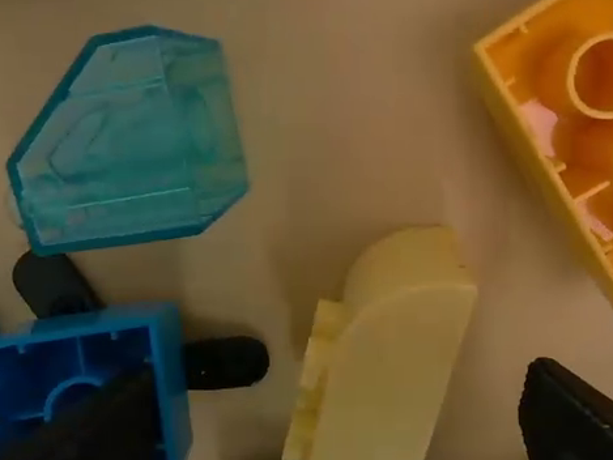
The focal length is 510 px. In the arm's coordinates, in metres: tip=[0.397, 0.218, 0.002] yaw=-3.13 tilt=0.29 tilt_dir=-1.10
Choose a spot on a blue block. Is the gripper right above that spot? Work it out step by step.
Blue block: pixel (43, 369)
Going straight down, the gripper lands at: (343, 390)
Error right in the picture ≈ -0.064 m
Error up in the picture ≈ -0.002 m
Picture right, in the arm's axes = (cos(yaw), sin(yaw)) = (cos(-3.13), sin(-3.13)) = (-1.000, -0.012)
Picture up, in the arm's axes = (-sin(yaw), cos(yaw)) = (0.012, -1.000)
Move = error right × picture right + error up × picture up = -0.064 × (-1.000, -0.012) + (-0.002) × (0.012, -1.000) = (0.064, 0.003) m
New position = tip + move = (0.397, 0.218) + (0.064, 0.003) = (0.461, 0.221) m
Distance to move = √(0.064² + 0.003²) = 0.064 m
Lined up (within 0.02 m)? 0.064 ≥ 0.02, so no
